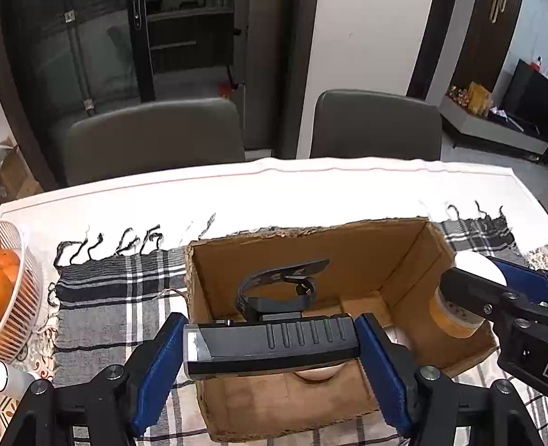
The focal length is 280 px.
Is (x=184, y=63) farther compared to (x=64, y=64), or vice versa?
(x=184, y=63)

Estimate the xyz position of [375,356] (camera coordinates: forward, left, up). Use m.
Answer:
(0.087, -0.037, -0.047)

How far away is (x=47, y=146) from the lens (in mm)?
1231

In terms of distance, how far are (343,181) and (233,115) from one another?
0.239 m

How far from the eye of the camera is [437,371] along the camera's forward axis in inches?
2.72

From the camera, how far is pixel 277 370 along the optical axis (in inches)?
3.88

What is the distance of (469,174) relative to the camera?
0.597 meters

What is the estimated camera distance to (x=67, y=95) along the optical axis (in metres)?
1.061

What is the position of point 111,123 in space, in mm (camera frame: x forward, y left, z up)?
(449, 309, 197)

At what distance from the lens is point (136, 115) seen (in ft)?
1.506

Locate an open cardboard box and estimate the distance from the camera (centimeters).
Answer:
(320, 249), 24.9 centimeters

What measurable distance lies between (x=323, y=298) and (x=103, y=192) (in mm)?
434

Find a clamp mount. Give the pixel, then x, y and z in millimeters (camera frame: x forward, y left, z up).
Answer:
(270, 341), at (101, 1, -45)

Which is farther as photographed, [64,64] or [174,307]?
[64,64]

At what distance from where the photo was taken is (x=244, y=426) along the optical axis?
0.782ft

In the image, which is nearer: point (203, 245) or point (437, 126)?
point (203, 245)

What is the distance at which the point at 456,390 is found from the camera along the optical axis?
0.059 meters

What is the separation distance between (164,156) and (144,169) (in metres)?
0.049

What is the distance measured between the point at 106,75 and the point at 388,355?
1.528m

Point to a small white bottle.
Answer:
[12, 380]
